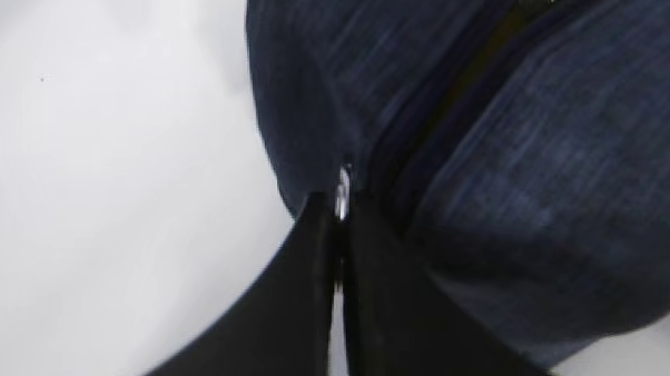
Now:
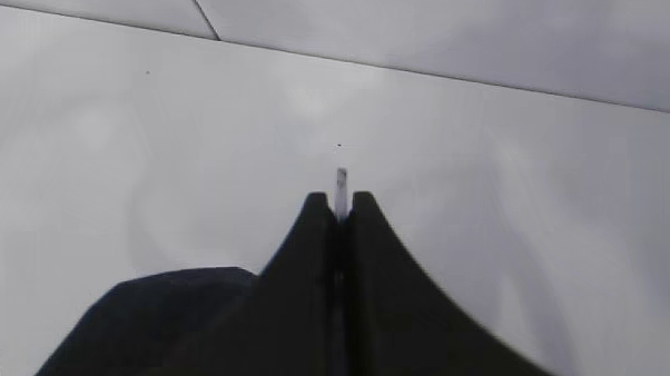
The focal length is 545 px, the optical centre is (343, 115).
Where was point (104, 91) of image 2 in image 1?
out of view
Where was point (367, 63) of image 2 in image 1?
out of view
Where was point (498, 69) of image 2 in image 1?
out of view
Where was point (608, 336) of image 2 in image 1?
out of view
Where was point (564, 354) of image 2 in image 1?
out of view
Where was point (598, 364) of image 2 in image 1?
out of view
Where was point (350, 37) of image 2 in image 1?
out of view
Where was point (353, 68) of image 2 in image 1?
out of view
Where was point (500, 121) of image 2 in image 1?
out of view
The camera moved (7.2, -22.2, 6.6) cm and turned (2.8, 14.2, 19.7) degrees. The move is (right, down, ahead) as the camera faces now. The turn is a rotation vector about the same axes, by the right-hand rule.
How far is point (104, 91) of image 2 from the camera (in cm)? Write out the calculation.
In image 1: out of view, so can't triangulate
Depth by eye ≈ 43.8 cm
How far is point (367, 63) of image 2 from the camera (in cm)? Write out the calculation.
In image 1: out of view, so can't triangulate
Depth by eye ≈ 39.1 cm
